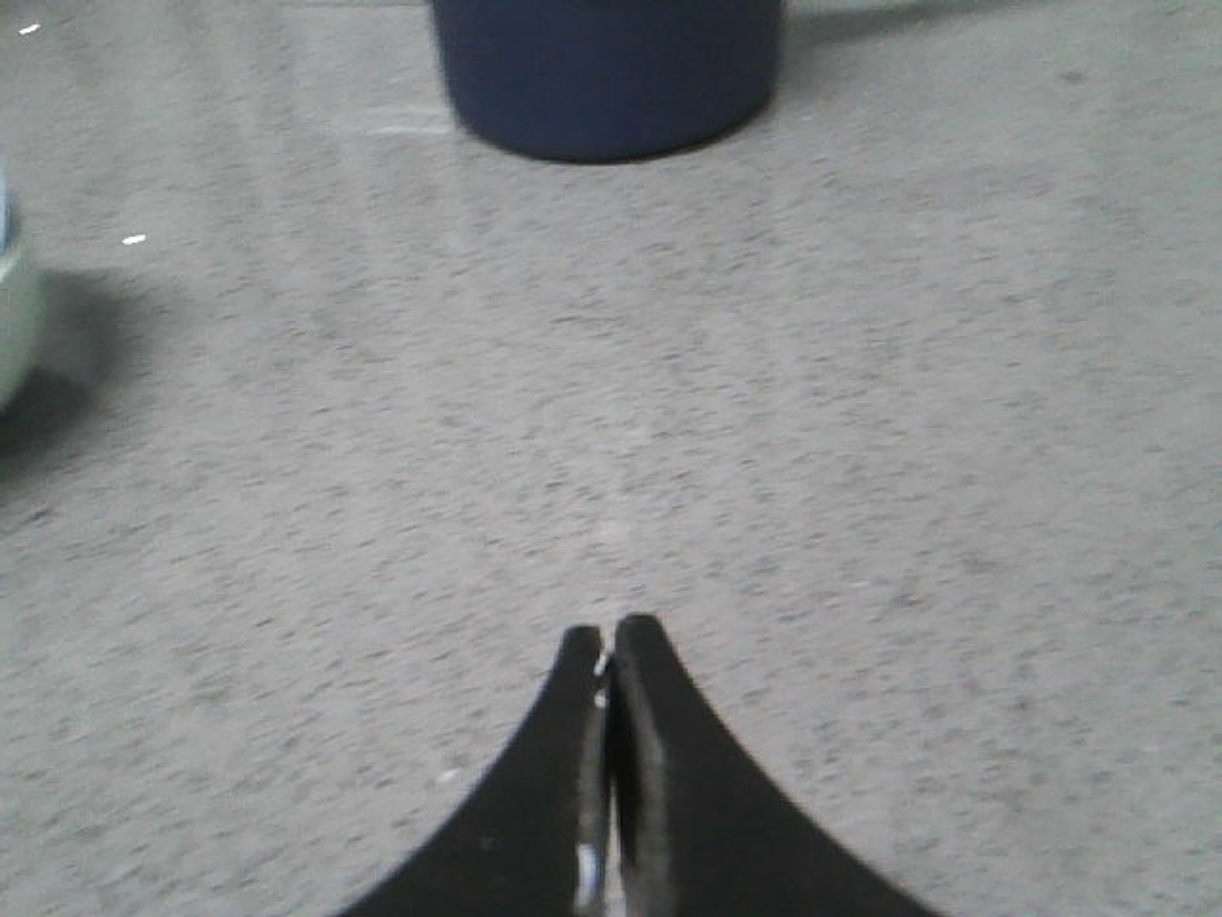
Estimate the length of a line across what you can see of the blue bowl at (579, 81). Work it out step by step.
Physical size: about 14.4 cm
Edges: (447, 80), (774, 80)
Apparent size = 774 - 447 = 327 px
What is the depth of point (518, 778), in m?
0.079
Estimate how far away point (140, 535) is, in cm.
27.1
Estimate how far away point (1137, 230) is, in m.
0.346
